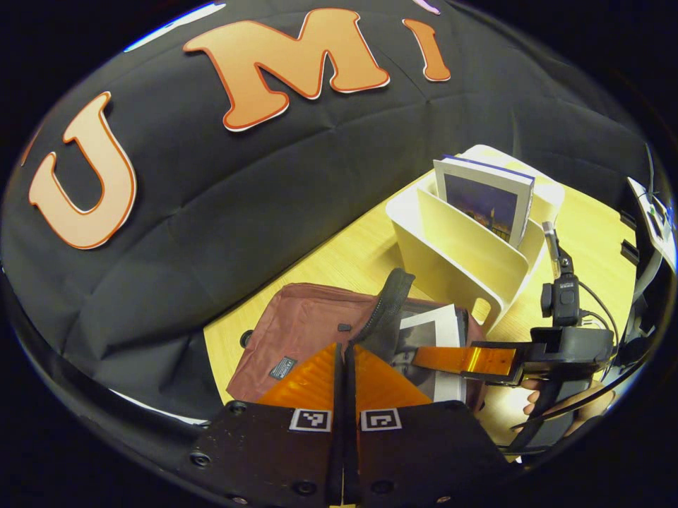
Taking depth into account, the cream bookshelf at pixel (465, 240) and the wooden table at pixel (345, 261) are 11.6 inches apart.
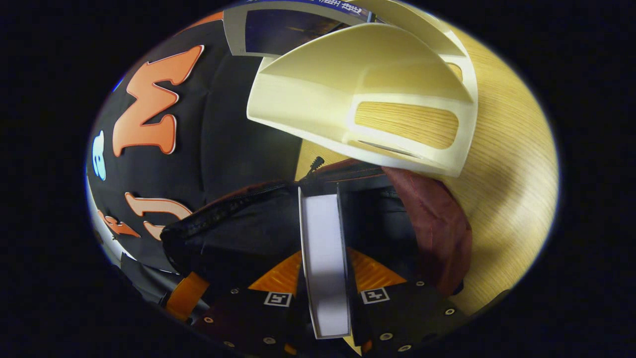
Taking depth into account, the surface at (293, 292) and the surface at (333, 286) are 1.7 inches apart.
